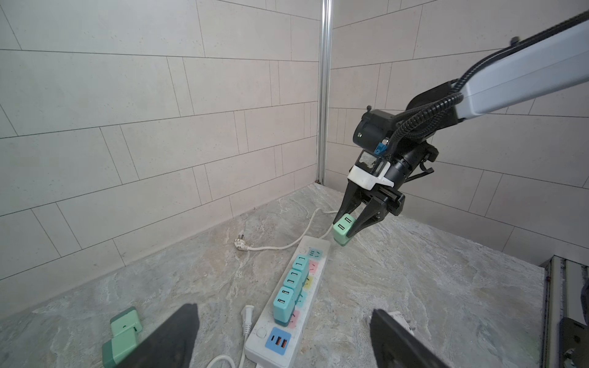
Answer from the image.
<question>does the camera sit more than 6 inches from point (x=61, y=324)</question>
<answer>yes</answer>
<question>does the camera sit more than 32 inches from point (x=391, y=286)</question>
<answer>no</answer>
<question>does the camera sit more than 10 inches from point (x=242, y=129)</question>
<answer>yes</answer>
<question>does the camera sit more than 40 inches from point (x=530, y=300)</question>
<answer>no</answer>
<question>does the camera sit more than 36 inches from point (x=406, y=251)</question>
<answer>no</answer>
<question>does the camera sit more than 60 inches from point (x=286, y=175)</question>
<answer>no</answer>
